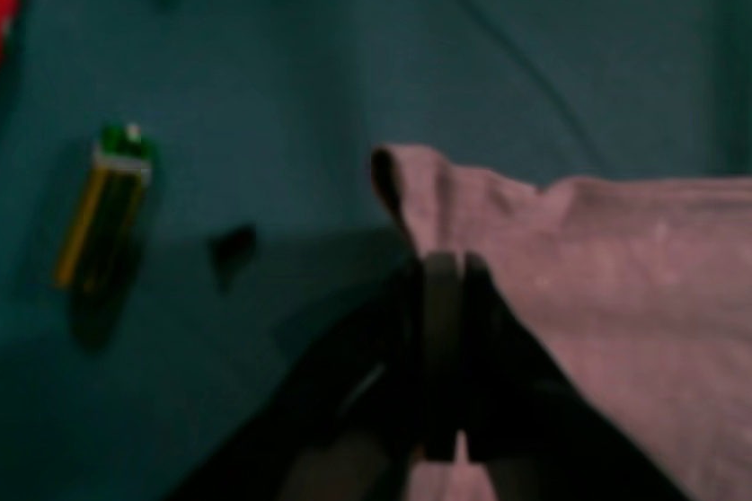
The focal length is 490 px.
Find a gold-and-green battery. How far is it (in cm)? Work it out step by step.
Position in the image: (99, 237)
Edges: (81, 292), (135, 126)
Span in the image = sqrt((135 - 81)**2 + (292 - 126)**2) = 175 px
Real span ~ 5.5 cm
Distance from the camera = focal length * real span / span in the image = 490 * 5.5 / 175 = 15.4 cm
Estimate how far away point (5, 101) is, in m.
0.148
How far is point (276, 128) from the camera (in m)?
0.156
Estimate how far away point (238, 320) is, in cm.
16.3
